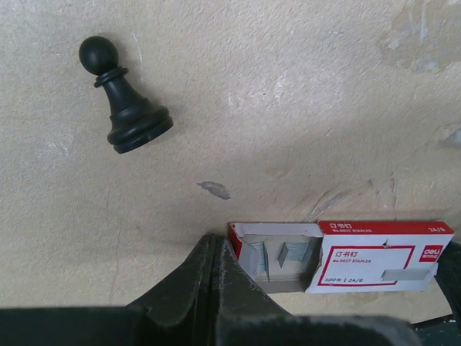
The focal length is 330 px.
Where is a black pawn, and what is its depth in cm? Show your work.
Position in the image: (140, 119)
Edge pixels: (104, 38), (144, 142)
Span in the image = √((144 − 104)² + (142 − 38)²) = 111 px
Actual span ≈ 3.1 cm
Depth = focal length × actual span / span in the image = 330 × 3.1 / 111 = 9.2 cm
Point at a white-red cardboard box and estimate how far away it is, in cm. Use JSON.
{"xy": [327, 256], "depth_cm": 15.3}
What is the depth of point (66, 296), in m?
0.154
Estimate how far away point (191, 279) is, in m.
0.093
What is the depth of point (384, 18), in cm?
10.9
